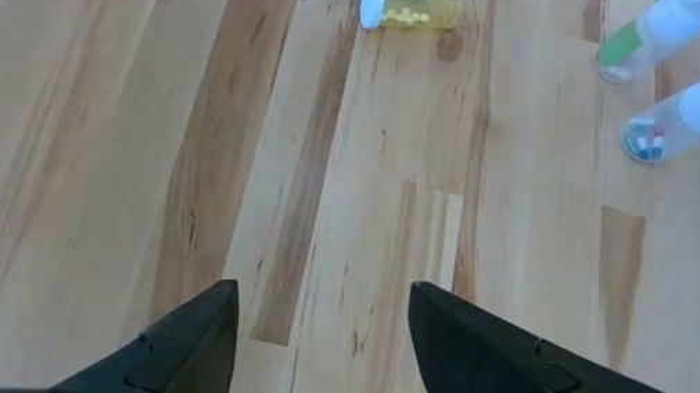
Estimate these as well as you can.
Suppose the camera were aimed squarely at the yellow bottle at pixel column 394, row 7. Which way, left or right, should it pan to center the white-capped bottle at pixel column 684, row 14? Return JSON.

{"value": "right"}

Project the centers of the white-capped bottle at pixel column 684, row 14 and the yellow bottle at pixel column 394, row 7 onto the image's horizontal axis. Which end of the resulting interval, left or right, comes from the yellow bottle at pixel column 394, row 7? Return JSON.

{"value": "left"}

